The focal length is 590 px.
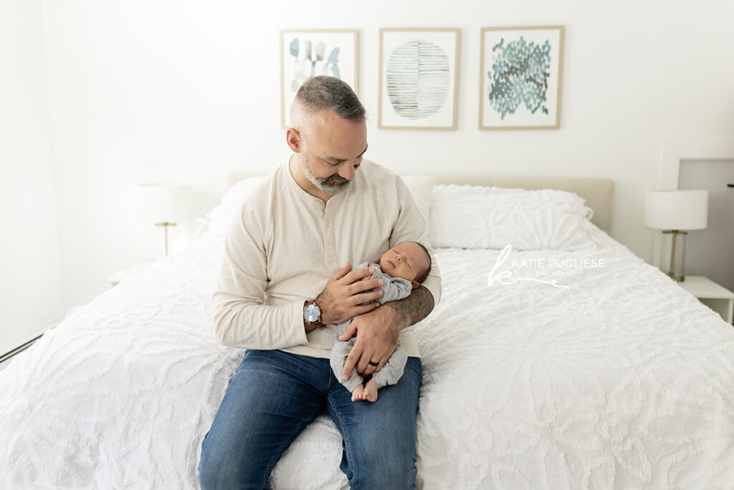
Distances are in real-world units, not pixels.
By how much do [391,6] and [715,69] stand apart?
173cm

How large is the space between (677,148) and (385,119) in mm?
1571

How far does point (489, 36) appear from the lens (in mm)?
3160

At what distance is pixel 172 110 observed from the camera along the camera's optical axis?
3.38 metres

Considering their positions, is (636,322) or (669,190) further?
(669,190)

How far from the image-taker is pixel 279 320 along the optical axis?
54.9 inches

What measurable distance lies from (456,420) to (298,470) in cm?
36

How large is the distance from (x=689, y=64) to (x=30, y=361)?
10.7ft

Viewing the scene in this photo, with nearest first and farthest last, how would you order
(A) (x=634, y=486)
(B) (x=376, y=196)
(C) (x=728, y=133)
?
(A) (x=634, y=486), (B) (x=376, y=196), (C) (x=728, y=133)

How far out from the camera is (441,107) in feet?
10.7

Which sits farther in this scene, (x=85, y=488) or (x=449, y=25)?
(x=449, y=25)

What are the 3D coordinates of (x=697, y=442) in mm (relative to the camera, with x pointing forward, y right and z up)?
(1273, 716, -427)

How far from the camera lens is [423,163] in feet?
10.9

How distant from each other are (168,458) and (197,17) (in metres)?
2.70

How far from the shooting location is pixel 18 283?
3113mm

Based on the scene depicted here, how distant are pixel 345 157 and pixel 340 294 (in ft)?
1.04

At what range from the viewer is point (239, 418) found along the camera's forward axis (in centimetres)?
124

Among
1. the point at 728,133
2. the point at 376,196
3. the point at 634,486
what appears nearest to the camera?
the point at 634,486

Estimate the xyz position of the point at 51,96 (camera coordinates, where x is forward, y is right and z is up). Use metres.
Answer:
(3.38, -1.81, 0.85)

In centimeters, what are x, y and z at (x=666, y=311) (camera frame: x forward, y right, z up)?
(180, 92, -20)

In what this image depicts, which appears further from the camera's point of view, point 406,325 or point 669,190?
point 669,190

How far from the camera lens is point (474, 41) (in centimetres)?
319

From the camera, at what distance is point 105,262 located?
11.6 ft
